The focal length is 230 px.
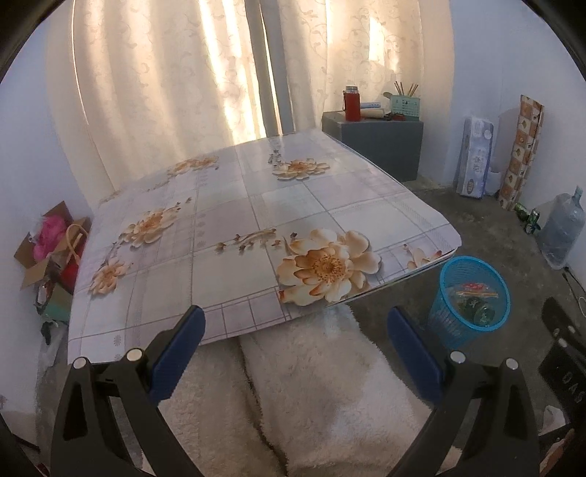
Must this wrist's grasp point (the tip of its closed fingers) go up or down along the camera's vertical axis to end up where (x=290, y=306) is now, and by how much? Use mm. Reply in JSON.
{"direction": "down", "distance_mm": 22}

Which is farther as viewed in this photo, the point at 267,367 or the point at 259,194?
the point at 259,194

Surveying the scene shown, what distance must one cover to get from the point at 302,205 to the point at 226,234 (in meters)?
0.121

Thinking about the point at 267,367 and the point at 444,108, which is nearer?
the point at 267,367

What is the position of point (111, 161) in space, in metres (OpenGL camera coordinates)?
(-1.074, 0.504, -0.940)

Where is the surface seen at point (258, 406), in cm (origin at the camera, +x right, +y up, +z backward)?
(-3.7, -16.7, -19.5)

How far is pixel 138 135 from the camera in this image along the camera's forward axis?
90.8 centimetres

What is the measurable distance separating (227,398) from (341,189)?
337 mm

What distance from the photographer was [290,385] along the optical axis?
0.573 ft

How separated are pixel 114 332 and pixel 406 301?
794 mm

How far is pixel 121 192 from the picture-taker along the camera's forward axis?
537 mm

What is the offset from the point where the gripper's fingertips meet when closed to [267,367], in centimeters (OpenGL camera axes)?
(-2.4, -7.8, -6.0)

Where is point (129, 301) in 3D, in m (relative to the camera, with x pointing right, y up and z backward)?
(-0.215, -0.071, -0.235)

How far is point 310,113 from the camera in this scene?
1.053m

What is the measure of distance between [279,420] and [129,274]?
28.3cm

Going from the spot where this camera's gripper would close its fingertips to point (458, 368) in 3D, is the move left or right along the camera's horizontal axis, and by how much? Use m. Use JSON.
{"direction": "right", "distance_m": 0.057}

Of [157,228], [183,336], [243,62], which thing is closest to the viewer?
[183,336]

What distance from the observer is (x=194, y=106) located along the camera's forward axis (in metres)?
0.895

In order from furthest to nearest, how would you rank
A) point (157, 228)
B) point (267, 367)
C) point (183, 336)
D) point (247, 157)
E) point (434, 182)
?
point (434, 182) → point (247, 157) → point (157, 228) → point (267, 367) → point (183, 336)

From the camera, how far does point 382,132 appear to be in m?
1.014

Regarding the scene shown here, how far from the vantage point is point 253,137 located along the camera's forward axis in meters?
1.124

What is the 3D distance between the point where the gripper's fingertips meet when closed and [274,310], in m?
0.089

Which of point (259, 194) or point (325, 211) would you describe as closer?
point (325, 211)

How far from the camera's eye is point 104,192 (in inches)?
38.12

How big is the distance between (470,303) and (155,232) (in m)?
0.750

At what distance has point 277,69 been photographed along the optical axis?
2.780ft

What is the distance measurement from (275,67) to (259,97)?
0.640ft
